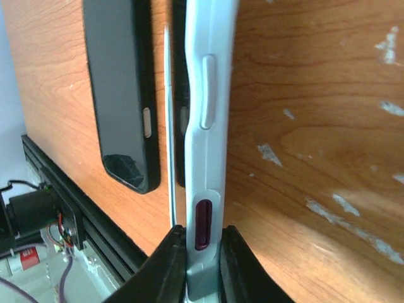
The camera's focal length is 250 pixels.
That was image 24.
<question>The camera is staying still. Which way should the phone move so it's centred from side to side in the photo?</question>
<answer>Right</answer>
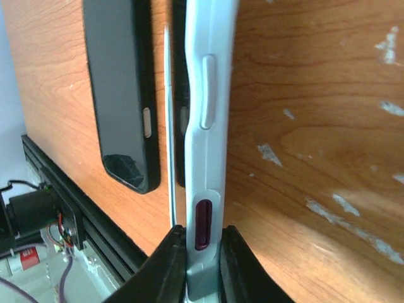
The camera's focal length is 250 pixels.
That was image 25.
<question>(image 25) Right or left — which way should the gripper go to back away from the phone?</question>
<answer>Right</answer>
